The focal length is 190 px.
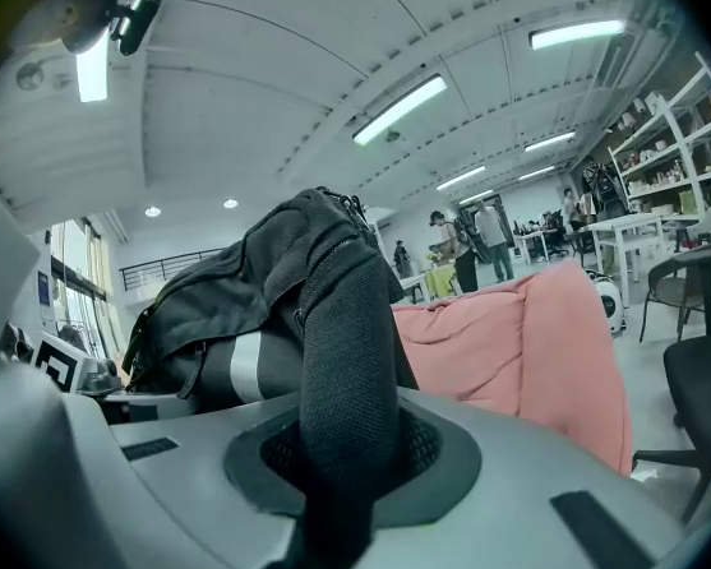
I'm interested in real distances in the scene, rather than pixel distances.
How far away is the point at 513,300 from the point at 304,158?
3.047 meters

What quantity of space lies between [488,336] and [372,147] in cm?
353.6

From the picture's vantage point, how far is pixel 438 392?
13.91 inches

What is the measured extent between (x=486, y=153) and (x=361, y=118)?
360.6 centimetres

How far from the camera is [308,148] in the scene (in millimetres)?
2380

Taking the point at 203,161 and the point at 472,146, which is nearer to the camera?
the point at 203,161

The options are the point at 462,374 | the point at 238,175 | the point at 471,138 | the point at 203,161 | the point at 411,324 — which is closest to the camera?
the point at 462,374

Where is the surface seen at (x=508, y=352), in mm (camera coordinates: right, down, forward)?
(295, 129, 299)

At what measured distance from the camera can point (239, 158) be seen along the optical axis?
2189 millimetres

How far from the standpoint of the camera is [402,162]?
142.30 inches

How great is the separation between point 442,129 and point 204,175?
384.4cm

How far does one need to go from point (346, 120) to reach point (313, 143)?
60.4cm

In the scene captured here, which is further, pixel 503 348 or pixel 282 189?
pixel 282 189

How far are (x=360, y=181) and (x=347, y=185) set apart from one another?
0.292 metres

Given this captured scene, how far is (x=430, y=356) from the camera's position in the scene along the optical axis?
40.9cm

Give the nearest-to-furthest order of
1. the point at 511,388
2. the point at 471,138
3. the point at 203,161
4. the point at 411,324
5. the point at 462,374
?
the point at 511,388
the point at 462,374
the point at 411,324
the point at 203,161
the point at 471,138

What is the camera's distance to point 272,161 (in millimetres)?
2529

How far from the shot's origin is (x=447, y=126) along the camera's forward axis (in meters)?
2.643

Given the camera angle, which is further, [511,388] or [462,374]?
[462,374]

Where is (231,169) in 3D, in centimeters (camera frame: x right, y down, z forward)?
(-178.3, -168.6, 231.0)

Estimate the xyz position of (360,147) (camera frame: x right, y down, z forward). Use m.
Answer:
(0.076, -2.260, 2.827)

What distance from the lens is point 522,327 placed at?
11.74 inches

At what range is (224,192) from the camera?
274.7 cm
